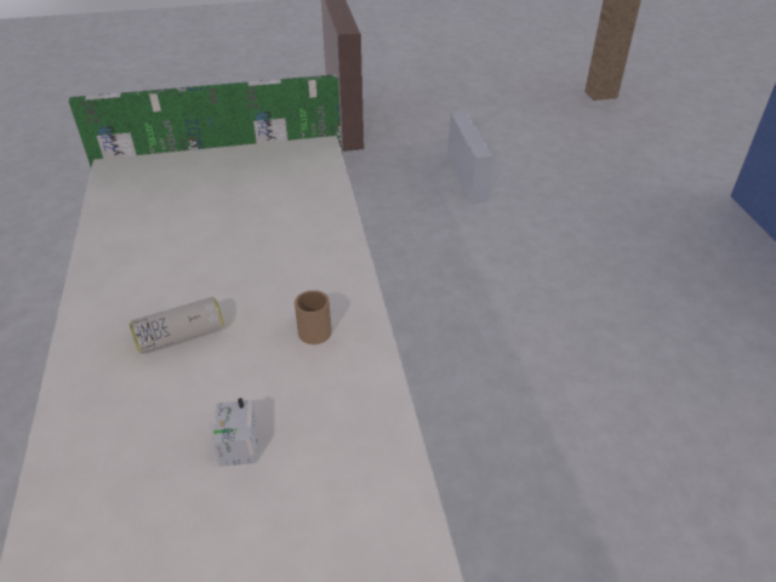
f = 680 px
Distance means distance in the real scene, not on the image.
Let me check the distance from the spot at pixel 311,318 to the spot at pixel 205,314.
around 17 centimeters

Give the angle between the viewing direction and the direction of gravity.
around 48 degrees

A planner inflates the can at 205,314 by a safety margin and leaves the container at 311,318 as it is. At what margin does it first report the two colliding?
around 11 centimeters

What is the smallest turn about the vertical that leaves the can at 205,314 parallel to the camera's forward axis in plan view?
around 64 degrees

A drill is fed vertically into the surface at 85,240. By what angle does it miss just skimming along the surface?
around 90 degrees

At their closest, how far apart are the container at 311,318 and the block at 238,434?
around 16 centimeters

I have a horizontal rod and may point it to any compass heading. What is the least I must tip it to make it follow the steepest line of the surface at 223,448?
around 89 degrees

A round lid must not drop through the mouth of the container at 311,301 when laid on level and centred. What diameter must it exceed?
around 4 centimeters

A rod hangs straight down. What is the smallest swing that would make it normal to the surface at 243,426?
around 0 degrees

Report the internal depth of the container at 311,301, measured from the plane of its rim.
around 6 centimeters

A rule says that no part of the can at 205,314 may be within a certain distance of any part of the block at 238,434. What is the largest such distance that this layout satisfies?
around 17 centimeters

